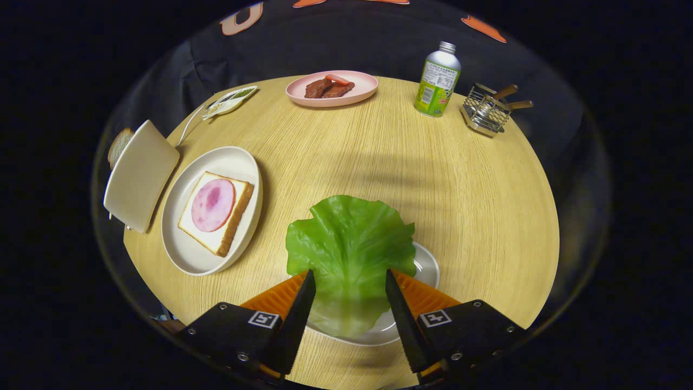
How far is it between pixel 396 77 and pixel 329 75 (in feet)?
0.88

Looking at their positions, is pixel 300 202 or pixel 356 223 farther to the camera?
pixel 300 202

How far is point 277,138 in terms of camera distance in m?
0.26

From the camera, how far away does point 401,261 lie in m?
0.14

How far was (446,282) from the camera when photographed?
0.508 feet

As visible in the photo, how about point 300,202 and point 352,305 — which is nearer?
point 352,305

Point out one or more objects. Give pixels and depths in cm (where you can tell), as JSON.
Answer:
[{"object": "cream toaster", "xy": [139, 176]}, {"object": "oval white plate", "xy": [186, 248]}, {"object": "green-labelled metal bottle", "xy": [438, 79], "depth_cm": 19.3}, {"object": "wire rack", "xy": [484, 113]}, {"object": "small white plate", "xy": [427, 268], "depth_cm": 15.8}, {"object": "round wooden table", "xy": [488, 206], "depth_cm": 19.5}]

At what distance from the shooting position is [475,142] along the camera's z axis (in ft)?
0.83

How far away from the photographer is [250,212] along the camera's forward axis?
0.19 m

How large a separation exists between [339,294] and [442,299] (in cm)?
8.0

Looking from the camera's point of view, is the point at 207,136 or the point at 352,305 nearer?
the point at 352,305

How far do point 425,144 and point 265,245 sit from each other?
0.27 meters

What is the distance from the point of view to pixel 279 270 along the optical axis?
0.545ft

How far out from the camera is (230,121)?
30.5cm

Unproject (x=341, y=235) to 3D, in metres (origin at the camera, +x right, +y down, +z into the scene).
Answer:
(-0.008, 0.032, 0.148)

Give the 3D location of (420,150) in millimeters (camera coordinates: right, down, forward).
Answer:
(103, -86, 238)

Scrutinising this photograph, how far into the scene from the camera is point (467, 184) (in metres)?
0.21

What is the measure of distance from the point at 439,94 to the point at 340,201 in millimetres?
271
